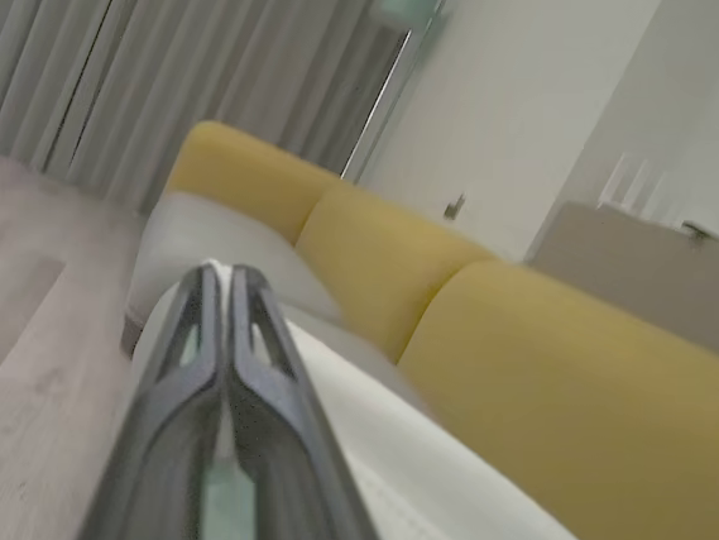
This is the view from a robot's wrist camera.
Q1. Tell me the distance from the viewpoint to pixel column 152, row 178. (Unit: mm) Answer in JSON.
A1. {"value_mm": 3235}

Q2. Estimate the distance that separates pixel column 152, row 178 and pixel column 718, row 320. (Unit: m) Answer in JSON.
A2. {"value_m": 2.688}

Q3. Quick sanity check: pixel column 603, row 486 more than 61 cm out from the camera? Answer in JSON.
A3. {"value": true}

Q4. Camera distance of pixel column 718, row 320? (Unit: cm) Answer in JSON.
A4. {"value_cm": 131.3}

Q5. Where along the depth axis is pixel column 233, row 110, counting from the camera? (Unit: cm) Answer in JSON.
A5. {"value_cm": 328.6}

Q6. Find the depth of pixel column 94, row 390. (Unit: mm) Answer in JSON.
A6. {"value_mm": 1327}

